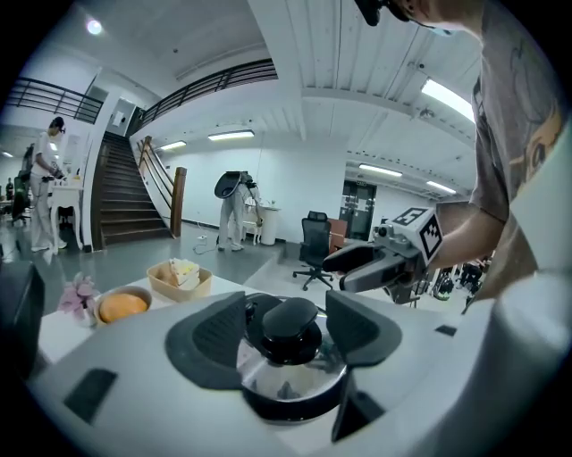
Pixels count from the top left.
**Is pixel (379, 246) nearer the camera than pixel (217, 143), or is it the reverse?**
pixel (379, 246)

**Identify whichever of pixel (206, 219) and pixel (321, 169) lies farther from the camera.**
pixel (206, 219)

**Distance to pixel (330, 173) exceeds distance to pixel (187, 270) by how much in feet? Number only.**
8.2

**Pixel (214, 229) is how far from the camera in feet? Number only.**
10.7

**Not the pixel distance, the real one: how far is pixel (206, 219) from pixel (379, 246) in feet? Number only.**
13.2

